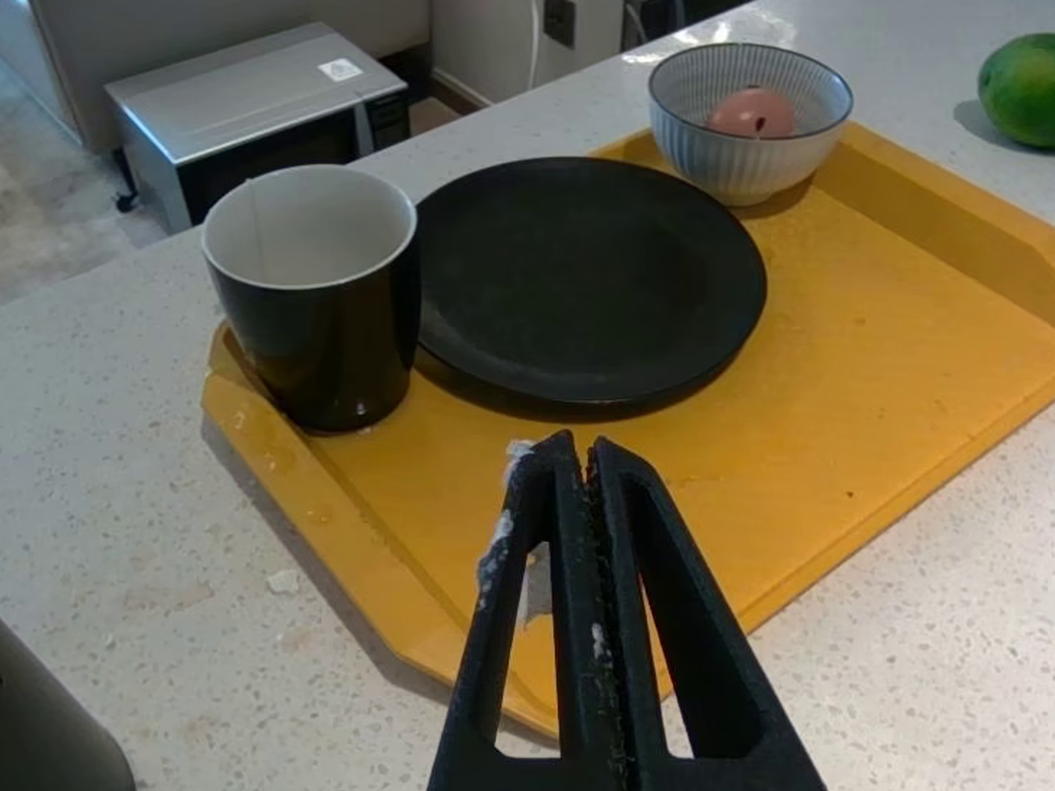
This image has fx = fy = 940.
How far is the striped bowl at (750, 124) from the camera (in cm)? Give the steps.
True size ≈ 11.5 cm
Endpoints: (652, 124), (843, 124)
Size in pixels = 843 - 652 = 191 px
Distance = focal length × true size / size in pixels = 940 × 11.5 / 191 = 56.6 cm
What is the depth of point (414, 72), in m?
2.350
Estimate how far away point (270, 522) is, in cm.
42.2
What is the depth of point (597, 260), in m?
0.517
